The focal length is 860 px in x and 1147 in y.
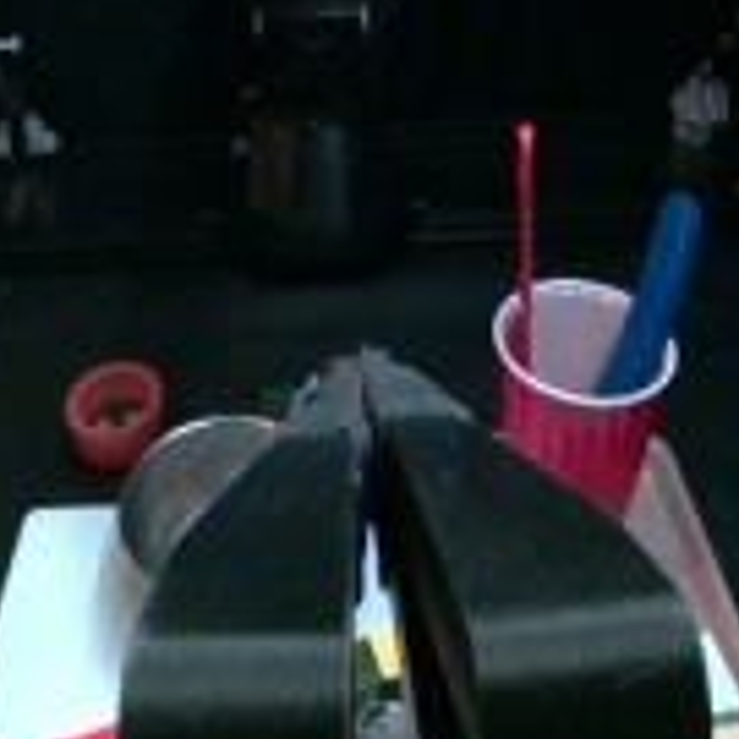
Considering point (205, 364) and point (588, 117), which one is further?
point (588, 117)

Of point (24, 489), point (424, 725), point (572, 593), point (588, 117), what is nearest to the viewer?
point (572, 593)

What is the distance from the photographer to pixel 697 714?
7.5 cm

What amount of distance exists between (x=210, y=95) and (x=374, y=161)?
0.837 ft

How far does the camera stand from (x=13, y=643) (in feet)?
1.593

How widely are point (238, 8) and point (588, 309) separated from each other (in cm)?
53.4

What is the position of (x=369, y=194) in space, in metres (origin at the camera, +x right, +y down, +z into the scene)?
(-0.001, -0.117, 0.761)

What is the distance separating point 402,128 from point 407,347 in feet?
1.005

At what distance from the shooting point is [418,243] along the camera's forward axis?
0.814 metres

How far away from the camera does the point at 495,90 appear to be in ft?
3.146

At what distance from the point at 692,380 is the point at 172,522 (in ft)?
1.319

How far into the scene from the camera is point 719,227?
2.768 ft

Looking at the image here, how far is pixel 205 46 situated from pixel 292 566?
2.897ft

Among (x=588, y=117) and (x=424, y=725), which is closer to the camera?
(x=424, y=725)

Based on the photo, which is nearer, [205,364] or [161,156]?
[205,364]

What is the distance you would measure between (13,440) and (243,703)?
1.957ft

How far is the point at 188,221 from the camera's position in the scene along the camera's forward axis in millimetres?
825

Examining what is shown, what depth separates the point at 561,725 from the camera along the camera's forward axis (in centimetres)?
7.4

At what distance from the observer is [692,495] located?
22.99 inches

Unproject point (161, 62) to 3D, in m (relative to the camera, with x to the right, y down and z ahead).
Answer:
(-0.226, -0.249, 0.908)

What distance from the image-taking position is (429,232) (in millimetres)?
814

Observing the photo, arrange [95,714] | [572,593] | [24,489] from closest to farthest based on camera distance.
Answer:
[572,593] → [95,714] → [24,489]

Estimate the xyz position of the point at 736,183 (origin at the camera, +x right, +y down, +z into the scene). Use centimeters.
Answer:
(37.0, -14.2, 88.0)
